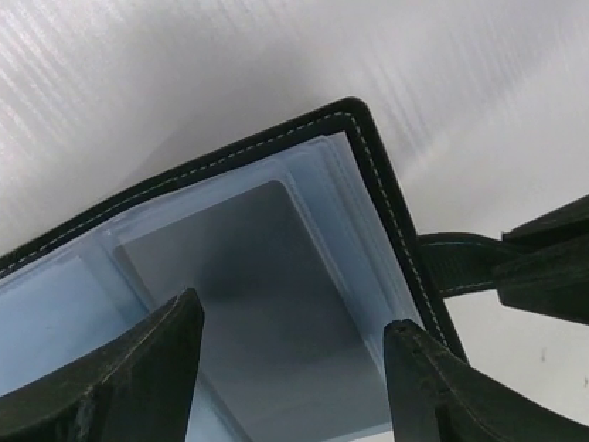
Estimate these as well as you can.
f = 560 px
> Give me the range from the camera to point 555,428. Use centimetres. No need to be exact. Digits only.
7
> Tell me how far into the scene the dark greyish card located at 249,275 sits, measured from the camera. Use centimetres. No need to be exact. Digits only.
15
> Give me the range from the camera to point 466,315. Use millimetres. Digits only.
220
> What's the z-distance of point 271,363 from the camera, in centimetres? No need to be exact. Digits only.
16
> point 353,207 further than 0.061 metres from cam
yes
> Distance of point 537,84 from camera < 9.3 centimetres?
no
